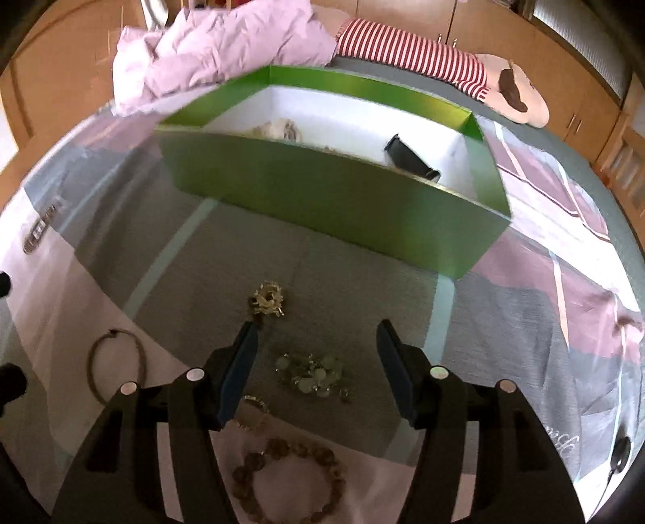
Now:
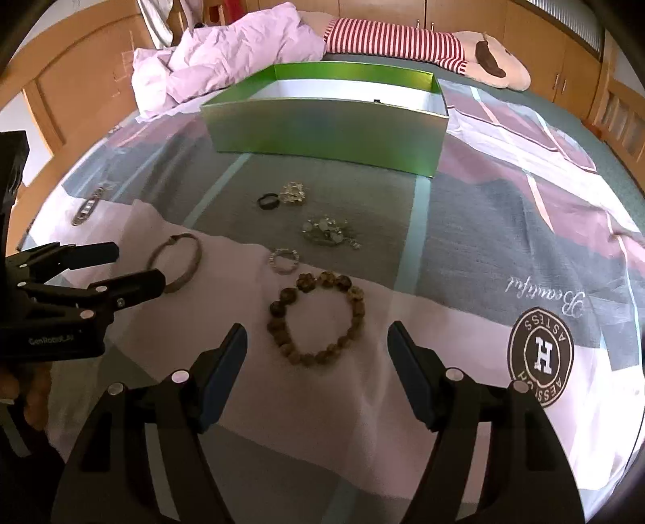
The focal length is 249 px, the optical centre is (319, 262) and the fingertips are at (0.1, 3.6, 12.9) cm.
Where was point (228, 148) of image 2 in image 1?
[189, 187]
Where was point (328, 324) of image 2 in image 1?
[302, 498]
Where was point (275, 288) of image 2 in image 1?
[239, 448]
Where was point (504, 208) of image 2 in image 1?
[530, 328]
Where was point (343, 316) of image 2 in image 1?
[320, 492]
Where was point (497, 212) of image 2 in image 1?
[521, 332]
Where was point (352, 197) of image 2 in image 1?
[349, 313]
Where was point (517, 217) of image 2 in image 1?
[541, 344]
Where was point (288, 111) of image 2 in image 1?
[269, 157]
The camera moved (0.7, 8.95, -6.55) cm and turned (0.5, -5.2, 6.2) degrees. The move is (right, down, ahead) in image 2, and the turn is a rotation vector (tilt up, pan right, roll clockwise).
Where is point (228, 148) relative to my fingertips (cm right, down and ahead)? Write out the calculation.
Same point in image 1: (189, 187)
Lens distortion: too large to triangulate
Estimated depth: about 27.6 cm
Right of the camera: about -11.5 cm
Down from the camera: about -14.4 cm
From the fingertips = (right, down, depth) - fingertips = (-11.5, -14.4, 27.6) - (0.1, 3.6, 12.9) = (-11.6, -18.0, 14.7) cm
Is that point where the fingertips would close? no
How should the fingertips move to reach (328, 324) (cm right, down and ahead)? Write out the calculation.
Same point in image 1: (302, 498)
Lens distortion: too large to triangulate
Estimated depth: about 15.6 cm
Right of the camera = (x - centre x) * depth / focal length = (328 - 319) * 15.6 / 249 = 0.6 cm
Down from the camera = (y - centre y) * depth / focal length = (324 - 262) * 15.6 / 249 = 3.9 cm
From the fingertips = (right, down, depth) - fingertips = (0.6, 3.9, 15.6) - (0.1, 3.6, 12.9) = (0.5, 0.3, 2.7) cm
Is that point where the fingertips would close? no
